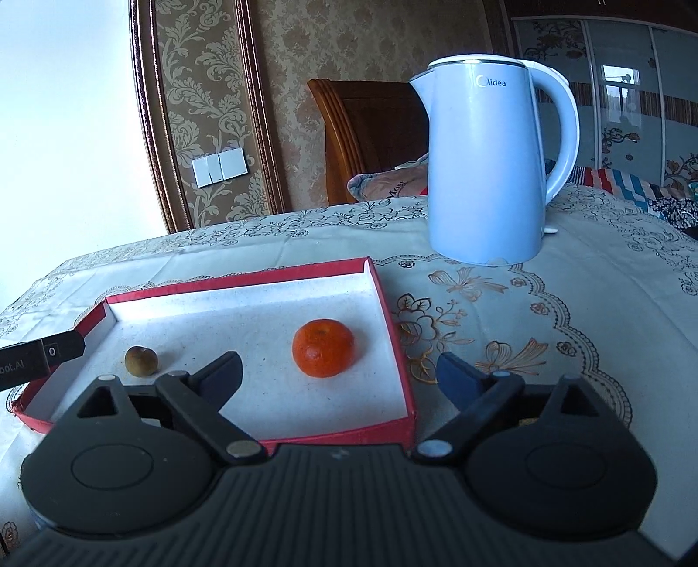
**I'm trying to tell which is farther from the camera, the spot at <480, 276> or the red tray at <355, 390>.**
I think the spot at <480, 276>.

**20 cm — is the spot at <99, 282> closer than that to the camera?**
No.

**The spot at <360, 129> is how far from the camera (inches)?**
Roughly 46.2 in.

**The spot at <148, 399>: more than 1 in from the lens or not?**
Yes.

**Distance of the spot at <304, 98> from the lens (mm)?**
It's roughly 1105 mm from the lens.

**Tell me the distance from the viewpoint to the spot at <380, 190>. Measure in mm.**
1054 mm, roughly.

